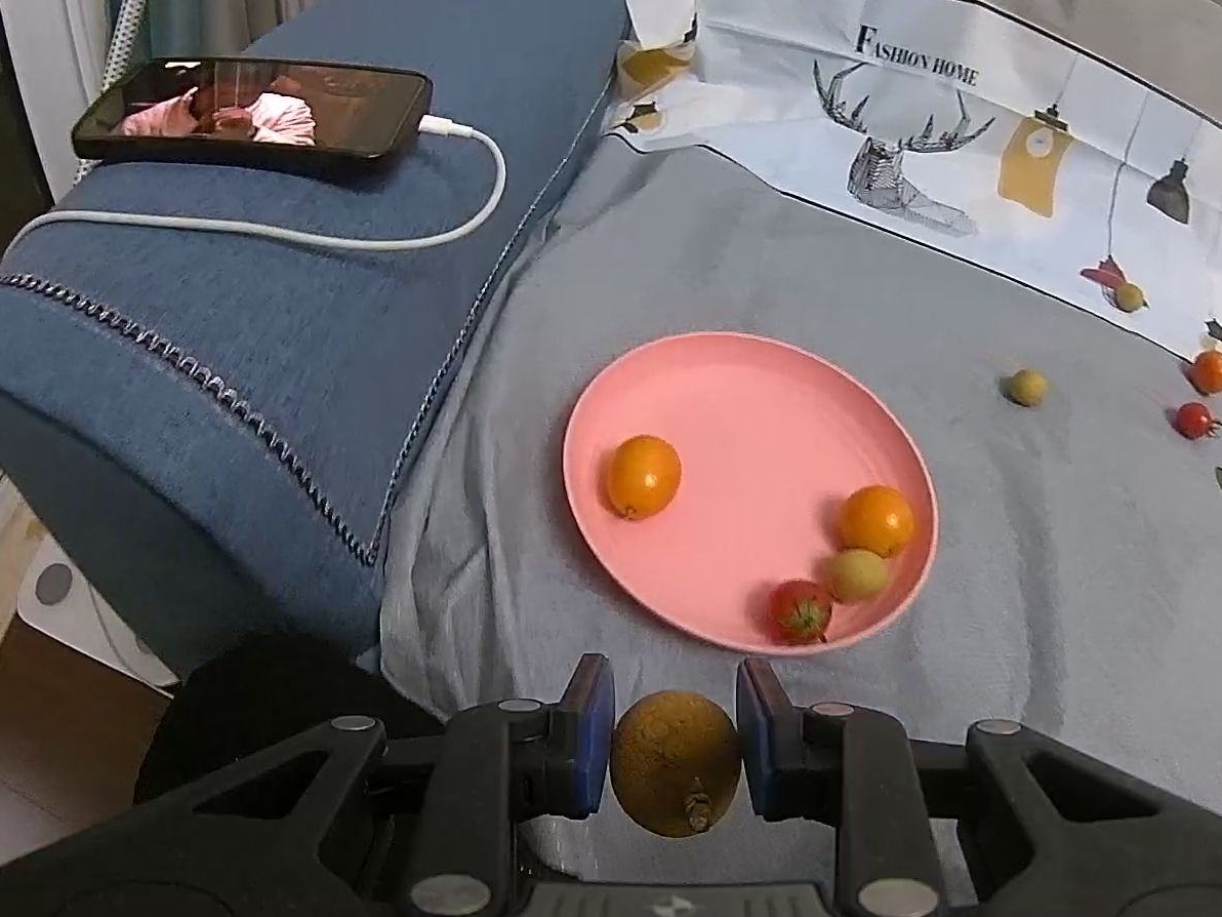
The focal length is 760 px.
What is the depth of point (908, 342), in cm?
51.9
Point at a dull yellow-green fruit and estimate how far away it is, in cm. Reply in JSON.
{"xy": [674, 759], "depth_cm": 12.8}
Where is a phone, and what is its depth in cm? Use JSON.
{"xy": [326, 120], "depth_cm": 26.6}
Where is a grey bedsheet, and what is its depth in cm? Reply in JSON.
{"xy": [1100, 601], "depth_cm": 41.1}
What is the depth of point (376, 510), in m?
0.305
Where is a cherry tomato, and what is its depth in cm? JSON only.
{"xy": [799, 606], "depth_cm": 34.5}
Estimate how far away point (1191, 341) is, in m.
0.608
